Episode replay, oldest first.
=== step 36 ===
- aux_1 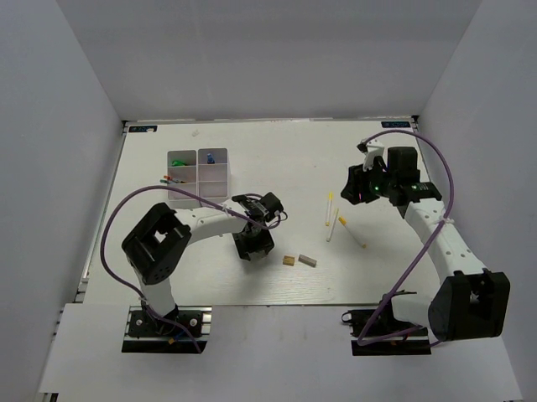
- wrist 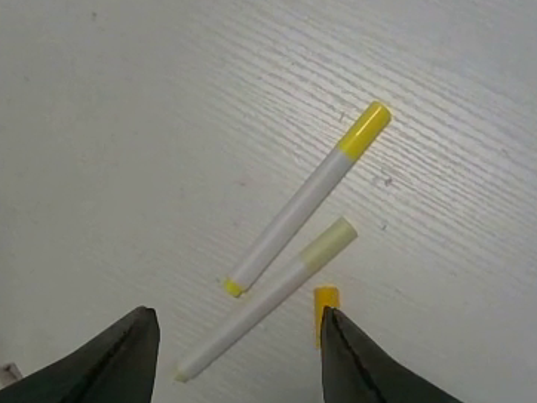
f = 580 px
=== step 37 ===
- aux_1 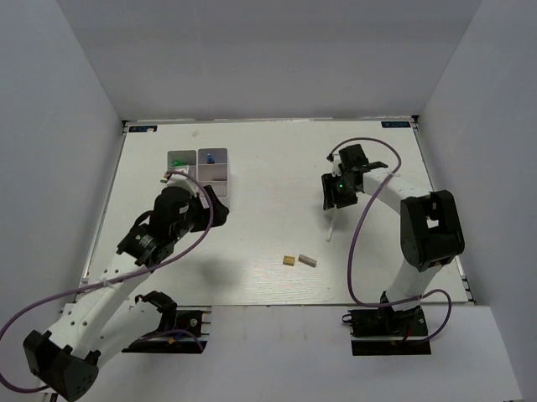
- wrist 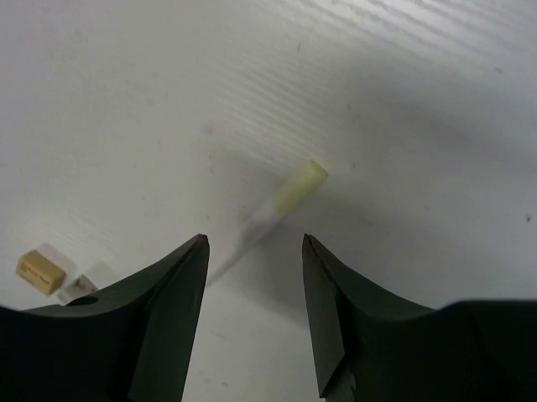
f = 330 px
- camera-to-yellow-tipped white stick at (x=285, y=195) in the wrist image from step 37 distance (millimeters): 174
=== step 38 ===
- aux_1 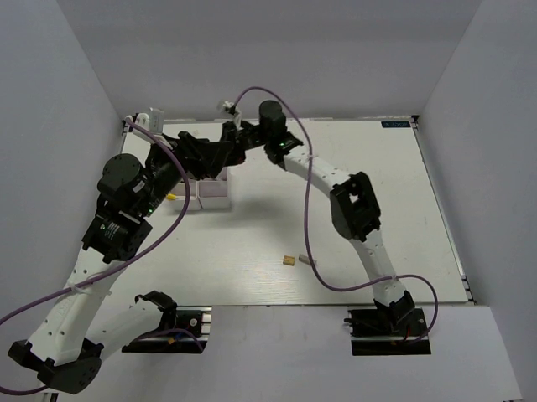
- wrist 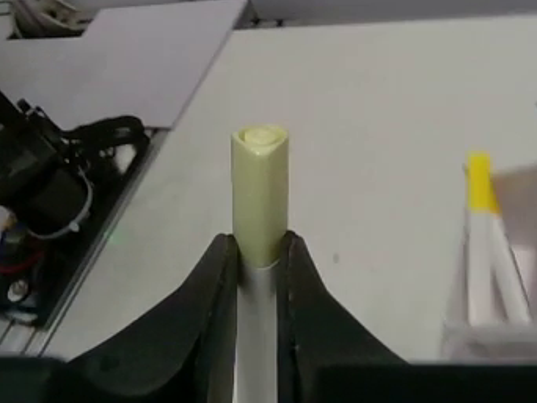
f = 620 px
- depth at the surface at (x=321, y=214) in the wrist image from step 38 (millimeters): 461
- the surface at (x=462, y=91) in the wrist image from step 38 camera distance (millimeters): 482
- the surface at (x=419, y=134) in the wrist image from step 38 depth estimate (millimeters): 472
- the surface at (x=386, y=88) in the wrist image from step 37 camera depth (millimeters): 143
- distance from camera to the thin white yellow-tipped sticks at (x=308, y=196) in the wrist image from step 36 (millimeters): 299
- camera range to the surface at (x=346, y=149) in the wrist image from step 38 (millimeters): 491
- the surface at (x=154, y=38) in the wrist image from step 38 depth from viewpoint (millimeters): 698
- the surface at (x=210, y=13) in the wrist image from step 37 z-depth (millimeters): 151
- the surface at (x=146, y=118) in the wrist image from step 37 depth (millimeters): 183
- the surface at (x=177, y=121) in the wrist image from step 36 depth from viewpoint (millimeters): 320
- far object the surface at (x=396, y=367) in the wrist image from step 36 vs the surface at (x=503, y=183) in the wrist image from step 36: surface at (x=503, y=183) in the wrist image from step 36
